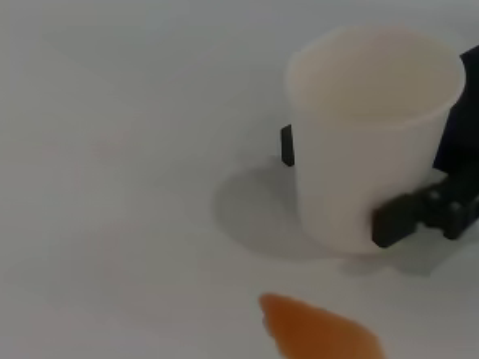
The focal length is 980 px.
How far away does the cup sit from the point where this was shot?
384 mm
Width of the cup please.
62 mm
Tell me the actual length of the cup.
97 mm
